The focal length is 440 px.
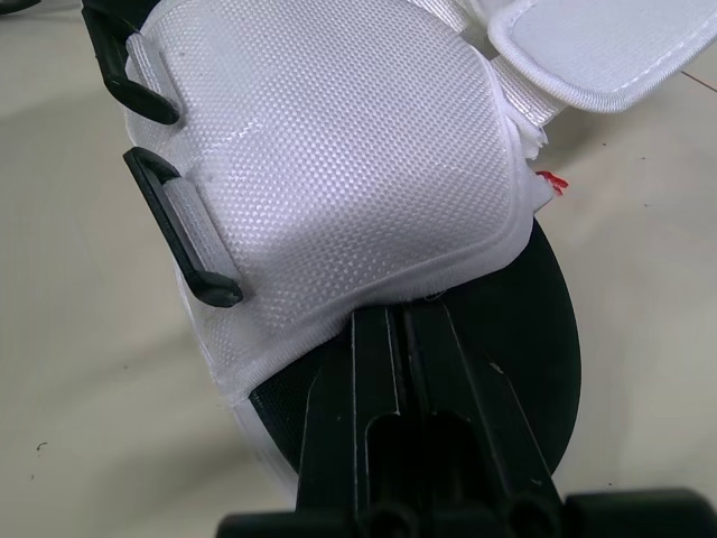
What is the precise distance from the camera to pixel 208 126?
9.2 centimetres

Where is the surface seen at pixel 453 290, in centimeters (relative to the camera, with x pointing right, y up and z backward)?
(2.1, -0.5, -9.9)

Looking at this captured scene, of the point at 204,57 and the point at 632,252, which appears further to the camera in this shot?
the point at 632,252

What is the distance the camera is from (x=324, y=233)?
84 millimetres

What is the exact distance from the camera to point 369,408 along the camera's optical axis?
0.201 feet

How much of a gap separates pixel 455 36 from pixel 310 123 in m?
0.044

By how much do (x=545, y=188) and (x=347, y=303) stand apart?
0.201ft

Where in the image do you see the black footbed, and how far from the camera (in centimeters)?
[525, 337], 10.2 centimeters

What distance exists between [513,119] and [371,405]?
75mm

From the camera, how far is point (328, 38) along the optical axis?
0.317ft

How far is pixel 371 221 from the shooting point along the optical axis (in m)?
0.084

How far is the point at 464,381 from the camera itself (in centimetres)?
6.4

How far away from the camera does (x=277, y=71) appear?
0.094m

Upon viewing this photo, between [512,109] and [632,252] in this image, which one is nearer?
[512,109]

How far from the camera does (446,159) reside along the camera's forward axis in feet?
0.292

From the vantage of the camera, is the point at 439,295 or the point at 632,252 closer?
the point at 439,295

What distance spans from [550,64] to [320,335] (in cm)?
8.6

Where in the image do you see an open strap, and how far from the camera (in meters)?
(593, 44), 0.105 meters

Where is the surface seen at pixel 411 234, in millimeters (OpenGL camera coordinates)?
(10, 7, -84)
